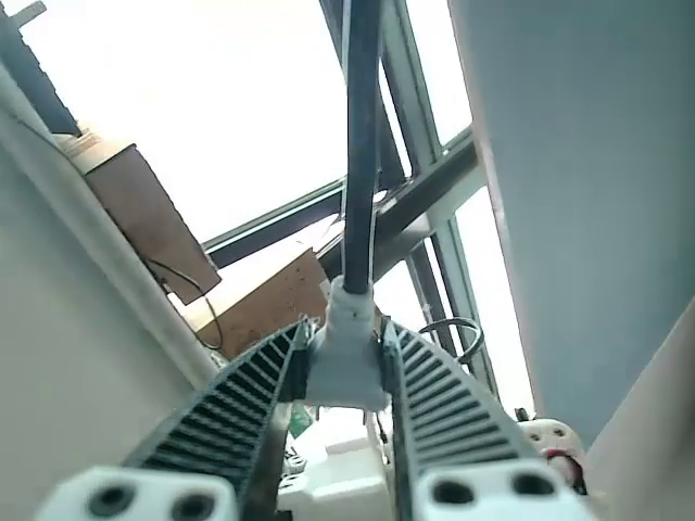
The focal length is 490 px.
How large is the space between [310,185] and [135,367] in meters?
0.675

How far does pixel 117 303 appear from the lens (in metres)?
0.464

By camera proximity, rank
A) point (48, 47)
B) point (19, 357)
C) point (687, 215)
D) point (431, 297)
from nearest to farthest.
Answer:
point (19, 357) < point (48, 47) < point (687, 215) < point (431, 297)

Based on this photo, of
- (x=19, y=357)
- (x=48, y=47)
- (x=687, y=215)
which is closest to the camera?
(x=19, y=357)

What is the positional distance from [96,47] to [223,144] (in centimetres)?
26.0

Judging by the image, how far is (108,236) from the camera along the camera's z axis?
1.492ft

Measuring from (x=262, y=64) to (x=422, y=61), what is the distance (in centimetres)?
30.6

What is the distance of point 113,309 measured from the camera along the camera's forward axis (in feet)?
1.511

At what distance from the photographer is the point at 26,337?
419 mm

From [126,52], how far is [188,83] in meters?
0.109

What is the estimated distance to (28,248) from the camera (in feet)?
1.349

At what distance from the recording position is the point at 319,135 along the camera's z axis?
105.9cm

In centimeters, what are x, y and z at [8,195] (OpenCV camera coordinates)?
(-27.8, -5.3, 40.2)

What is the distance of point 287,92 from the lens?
990 mm

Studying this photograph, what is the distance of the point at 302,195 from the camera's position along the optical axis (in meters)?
1.081

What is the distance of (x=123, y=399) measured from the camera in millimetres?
480

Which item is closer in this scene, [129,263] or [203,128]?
[129,263]

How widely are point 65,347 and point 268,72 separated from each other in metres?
0.689

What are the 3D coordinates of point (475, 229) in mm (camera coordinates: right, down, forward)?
(322, -78, 1238)

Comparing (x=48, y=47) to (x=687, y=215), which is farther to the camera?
(x=687, y=215)

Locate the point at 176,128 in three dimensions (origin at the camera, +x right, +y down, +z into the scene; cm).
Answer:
(-31.4, -24.3, 90.6)

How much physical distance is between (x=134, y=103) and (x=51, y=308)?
54.4 cm

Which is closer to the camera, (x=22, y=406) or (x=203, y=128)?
(x=22, y=406)
